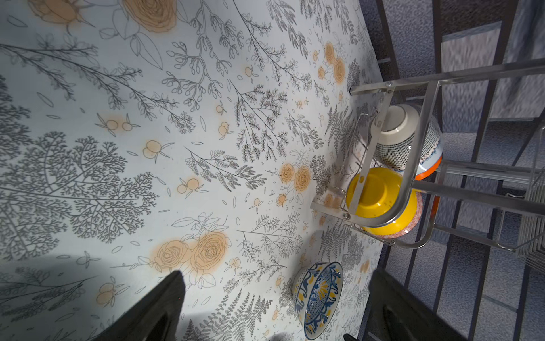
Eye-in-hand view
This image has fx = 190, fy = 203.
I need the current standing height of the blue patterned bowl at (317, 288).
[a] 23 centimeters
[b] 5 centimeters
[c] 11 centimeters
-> [b] 5 centimeters
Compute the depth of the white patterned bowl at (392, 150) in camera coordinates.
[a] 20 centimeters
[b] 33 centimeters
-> [b] 33 centimeters
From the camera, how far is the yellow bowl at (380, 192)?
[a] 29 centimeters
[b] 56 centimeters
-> [a] 29 centimeters
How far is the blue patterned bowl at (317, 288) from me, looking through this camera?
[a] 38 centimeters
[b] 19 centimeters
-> [a] 38 centimeters
